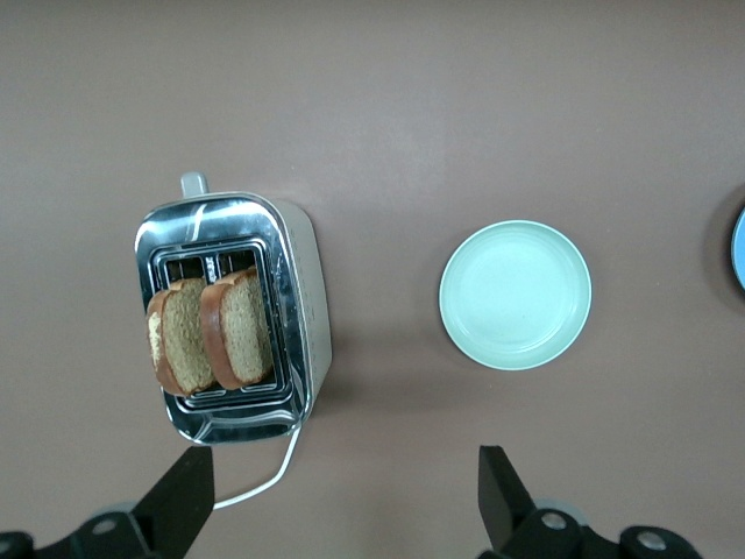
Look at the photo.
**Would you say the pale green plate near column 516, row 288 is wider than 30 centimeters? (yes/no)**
No

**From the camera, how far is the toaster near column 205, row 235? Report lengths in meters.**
0.427 meters

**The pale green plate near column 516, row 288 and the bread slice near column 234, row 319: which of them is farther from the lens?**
The pale green plate

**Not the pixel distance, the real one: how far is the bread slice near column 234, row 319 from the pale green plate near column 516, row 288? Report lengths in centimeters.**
37.2 centimeters

